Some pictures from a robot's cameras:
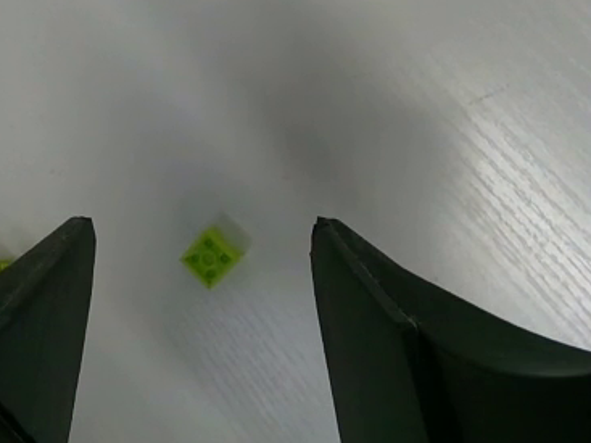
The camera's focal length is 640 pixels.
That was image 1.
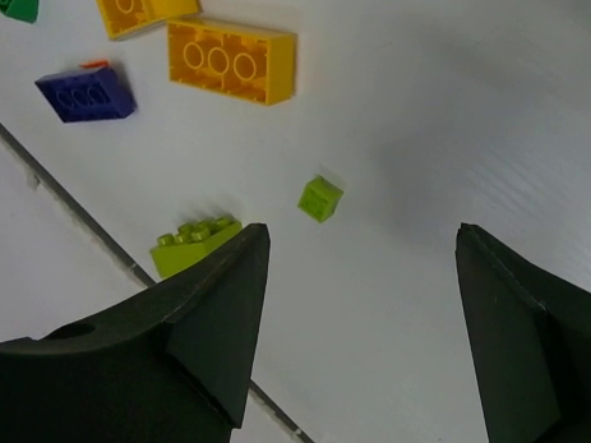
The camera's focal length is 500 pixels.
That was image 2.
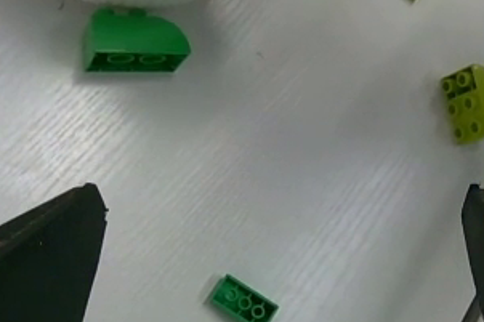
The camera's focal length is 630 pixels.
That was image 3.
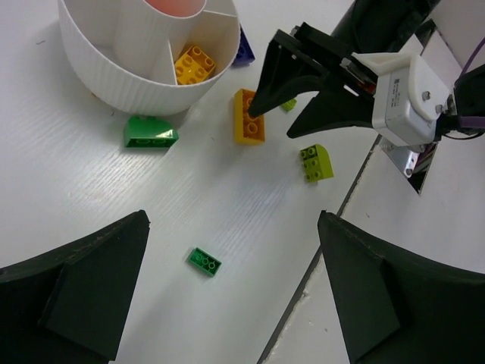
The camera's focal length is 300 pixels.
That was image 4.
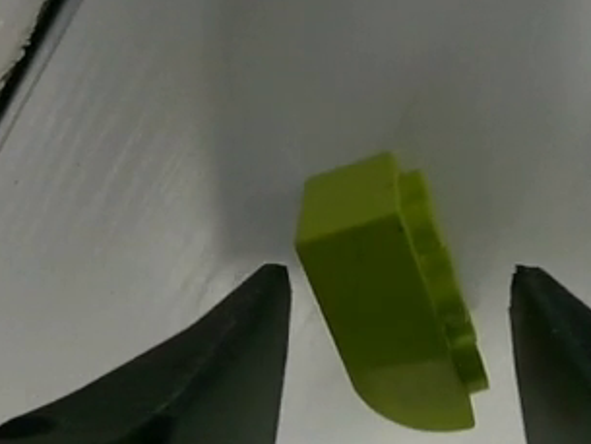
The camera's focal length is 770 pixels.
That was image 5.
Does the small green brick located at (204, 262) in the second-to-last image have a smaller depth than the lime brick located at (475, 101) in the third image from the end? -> yep
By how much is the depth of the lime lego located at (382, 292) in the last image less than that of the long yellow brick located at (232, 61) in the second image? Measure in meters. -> 0.108
